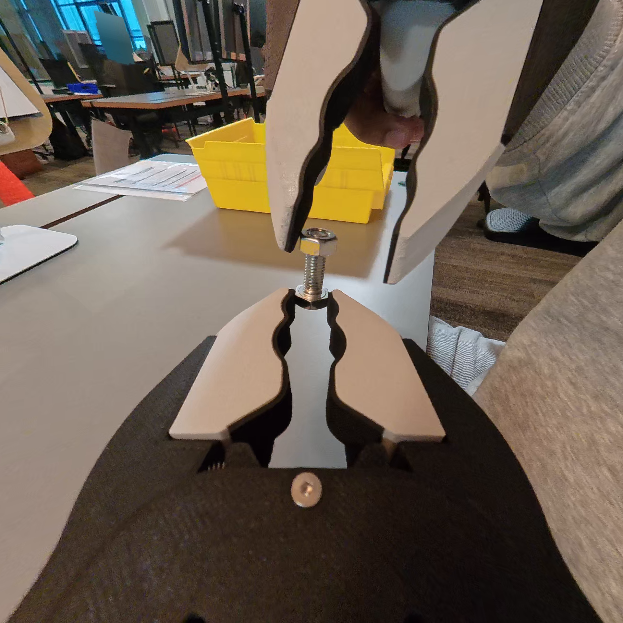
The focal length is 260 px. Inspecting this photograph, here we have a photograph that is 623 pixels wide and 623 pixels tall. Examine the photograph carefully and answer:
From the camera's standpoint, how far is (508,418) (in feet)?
0.565

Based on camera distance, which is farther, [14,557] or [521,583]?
[14,557]

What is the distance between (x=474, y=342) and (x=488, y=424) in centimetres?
30.9

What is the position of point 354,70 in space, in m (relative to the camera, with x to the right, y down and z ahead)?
(0.015, -0.084, 0.091)

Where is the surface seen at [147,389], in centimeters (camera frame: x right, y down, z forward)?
(-12.9, 6.1, 20.6)

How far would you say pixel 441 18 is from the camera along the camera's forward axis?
0.096 metres

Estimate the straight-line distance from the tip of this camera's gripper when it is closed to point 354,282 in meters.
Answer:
0.164

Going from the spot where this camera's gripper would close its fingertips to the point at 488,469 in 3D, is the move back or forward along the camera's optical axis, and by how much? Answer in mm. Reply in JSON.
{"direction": "back", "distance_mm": 88}

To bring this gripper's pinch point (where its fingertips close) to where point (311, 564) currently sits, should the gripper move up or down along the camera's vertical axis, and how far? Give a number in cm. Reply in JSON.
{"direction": "down", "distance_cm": 4.9}

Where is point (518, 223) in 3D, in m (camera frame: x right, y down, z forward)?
(0.247, -0.105, 0.312)

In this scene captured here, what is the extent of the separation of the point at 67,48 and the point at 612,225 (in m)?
5.480

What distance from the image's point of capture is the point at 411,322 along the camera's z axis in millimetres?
251

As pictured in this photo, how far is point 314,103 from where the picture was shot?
0.305 feet

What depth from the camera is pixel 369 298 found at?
278 millimetres

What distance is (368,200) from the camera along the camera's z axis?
0.368m

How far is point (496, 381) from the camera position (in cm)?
18.9

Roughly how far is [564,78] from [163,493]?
27.6 cm

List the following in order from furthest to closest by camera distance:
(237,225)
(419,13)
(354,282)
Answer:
(237,225), (354,282), (419,13)

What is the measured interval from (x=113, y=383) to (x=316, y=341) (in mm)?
169

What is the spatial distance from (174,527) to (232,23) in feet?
5.286

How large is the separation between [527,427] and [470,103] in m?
0.185

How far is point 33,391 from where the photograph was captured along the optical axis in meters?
0.207

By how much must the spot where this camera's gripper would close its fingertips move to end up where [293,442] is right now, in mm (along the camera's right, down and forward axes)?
(-11, 97, 30)

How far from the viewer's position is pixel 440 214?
89 mm

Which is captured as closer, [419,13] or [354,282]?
[419,13]

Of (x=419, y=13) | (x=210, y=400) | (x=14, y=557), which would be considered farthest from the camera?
(x=14, y=557)
